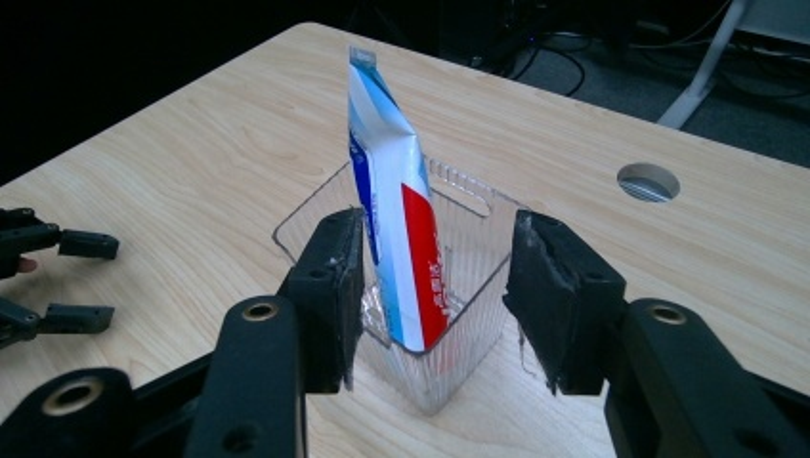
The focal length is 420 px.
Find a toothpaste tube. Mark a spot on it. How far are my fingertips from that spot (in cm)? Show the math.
Where the fingertips would meet: at (437, 253), depth ≈ 11.2 cm
Toothpaste tube: at (383, 142), depth ≈ 21.6 cm
Ahead = object depth - fingertip depth = 21.6 - 11.2 = 10.4 cm
Right of the fingertips ≈ -2.0 cm
Down from the fingertips ≈ -5.2 cm
Distance = sqrt(ahead^2 + right^2 + down^2) = sqrt(10.4^2 + (-2.0)^2 + (-5.2)^2) = 11.8 cm
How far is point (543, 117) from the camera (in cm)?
43.2
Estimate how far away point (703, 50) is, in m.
1.555
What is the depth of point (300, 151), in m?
0.437
